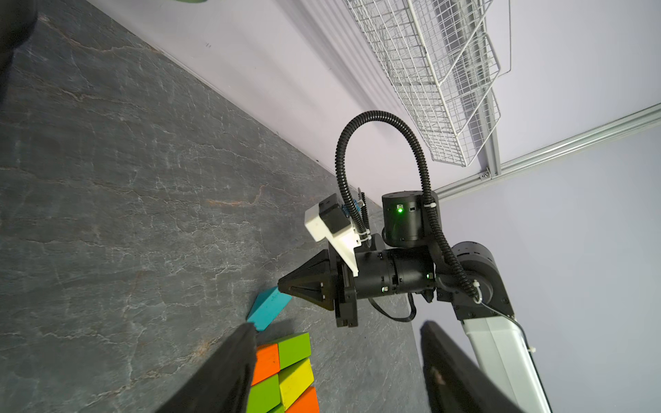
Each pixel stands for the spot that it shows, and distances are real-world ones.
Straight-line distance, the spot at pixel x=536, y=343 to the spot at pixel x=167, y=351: 0.847m.
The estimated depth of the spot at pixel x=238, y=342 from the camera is 0.081m.
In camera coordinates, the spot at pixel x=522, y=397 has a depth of 0.256m.
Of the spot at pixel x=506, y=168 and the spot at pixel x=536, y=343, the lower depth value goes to the spot at pixel x=536, y=343.
